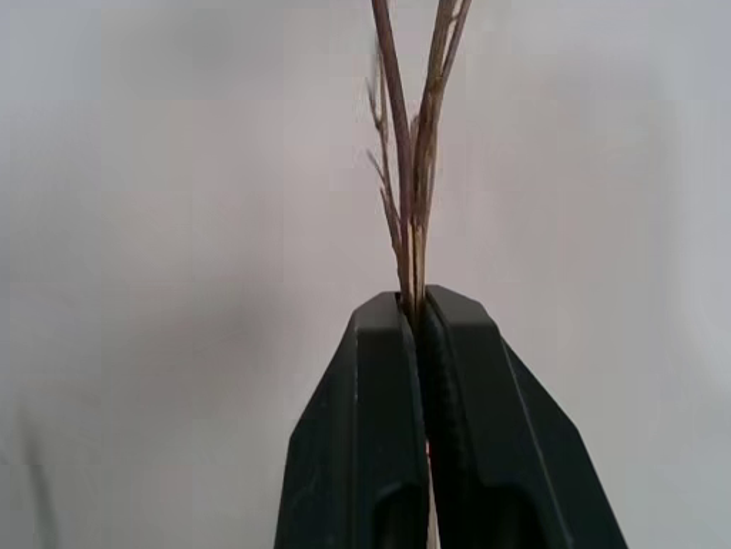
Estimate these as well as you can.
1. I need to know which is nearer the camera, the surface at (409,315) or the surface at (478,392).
surface at (478,392)
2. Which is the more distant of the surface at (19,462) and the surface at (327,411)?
surface at (19,462)
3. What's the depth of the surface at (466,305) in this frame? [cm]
8.3
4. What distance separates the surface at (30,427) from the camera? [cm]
15.9
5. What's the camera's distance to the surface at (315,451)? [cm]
6.4
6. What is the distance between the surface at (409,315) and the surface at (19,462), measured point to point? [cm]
12.9
